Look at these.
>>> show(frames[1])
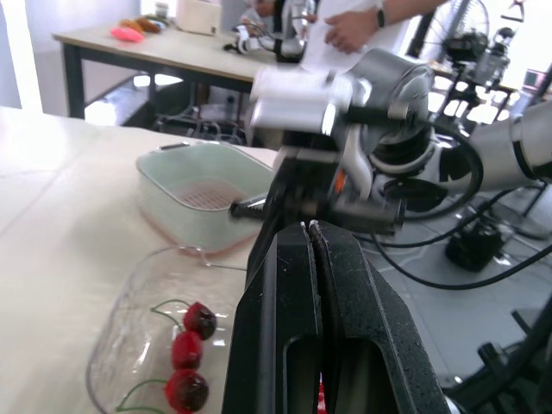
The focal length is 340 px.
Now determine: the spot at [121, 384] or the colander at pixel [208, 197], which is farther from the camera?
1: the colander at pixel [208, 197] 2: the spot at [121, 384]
1: the colander at pixel [208, 197]
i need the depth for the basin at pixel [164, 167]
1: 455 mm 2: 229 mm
1: 455 mm
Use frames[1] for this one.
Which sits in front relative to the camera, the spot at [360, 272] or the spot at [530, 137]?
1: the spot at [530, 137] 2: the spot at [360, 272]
2: the spot at [360, 272]
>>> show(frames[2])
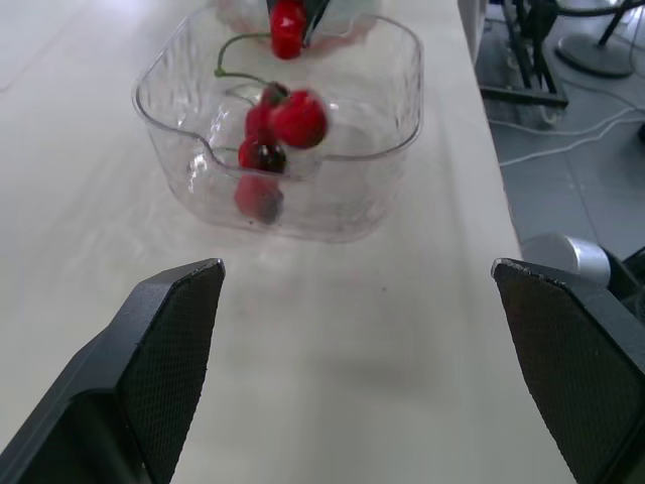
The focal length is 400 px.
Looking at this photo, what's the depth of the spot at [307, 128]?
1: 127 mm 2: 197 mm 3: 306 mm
2: 197 mm
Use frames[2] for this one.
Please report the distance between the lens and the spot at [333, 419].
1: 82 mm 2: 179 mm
2: 179 mm
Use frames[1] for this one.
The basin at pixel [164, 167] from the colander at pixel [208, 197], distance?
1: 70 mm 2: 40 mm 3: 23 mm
1: 70 mm
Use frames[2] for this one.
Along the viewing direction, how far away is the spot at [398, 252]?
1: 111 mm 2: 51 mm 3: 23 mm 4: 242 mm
4: 242 mm
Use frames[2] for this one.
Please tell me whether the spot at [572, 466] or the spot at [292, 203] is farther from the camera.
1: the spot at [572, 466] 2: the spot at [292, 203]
2: the spot at [292, 203]
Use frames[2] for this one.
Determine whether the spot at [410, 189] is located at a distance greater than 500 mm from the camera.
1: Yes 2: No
2: No
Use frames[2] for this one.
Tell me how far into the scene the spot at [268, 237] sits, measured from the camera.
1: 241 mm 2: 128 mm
1: 241 mm
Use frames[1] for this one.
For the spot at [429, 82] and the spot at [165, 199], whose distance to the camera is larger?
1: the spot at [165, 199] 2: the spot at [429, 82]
1: the spot at [165, 199]
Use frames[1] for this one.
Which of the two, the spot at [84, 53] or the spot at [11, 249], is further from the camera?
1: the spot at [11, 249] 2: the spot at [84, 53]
2: the spot at [84, 53]
